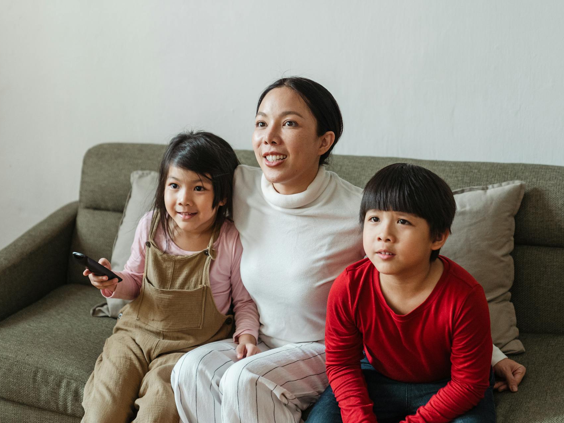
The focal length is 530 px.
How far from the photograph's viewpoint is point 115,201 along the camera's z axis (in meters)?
2.06

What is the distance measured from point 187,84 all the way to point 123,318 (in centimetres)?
105

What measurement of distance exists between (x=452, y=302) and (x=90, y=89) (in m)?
1.89

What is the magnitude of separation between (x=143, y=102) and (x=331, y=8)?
90 cm

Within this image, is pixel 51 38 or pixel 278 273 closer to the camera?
pixel 278 273

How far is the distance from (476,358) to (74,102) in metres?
2.03

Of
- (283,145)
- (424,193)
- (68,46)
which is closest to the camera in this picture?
(424,193)

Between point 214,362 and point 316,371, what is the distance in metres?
0.26

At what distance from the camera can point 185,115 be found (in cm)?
222

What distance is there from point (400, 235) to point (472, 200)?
20.4 inches

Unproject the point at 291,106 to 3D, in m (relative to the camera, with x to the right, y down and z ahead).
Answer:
(0.03, -0.27, 1.35)

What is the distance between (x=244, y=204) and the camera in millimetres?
1525

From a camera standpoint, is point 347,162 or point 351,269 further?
point 347,162

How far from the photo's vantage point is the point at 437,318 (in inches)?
44.3

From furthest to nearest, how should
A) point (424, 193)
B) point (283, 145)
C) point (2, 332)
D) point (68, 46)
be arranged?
1. point (68, 46)
2. point (2, 332)
3. point (283, 145)
4. point (424, 193)

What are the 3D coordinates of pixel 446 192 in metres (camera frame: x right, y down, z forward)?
(0.35, -0.04, 1.13)

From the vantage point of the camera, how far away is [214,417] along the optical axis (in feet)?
4.09

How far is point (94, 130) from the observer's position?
94.6 inches

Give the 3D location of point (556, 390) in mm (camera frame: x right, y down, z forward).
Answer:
(648, 422, 1245)

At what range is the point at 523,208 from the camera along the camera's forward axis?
1.57 meters

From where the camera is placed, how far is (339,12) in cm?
191

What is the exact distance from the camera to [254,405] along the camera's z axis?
1.19 metres

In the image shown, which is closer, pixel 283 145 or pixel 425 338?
pixel 425 338
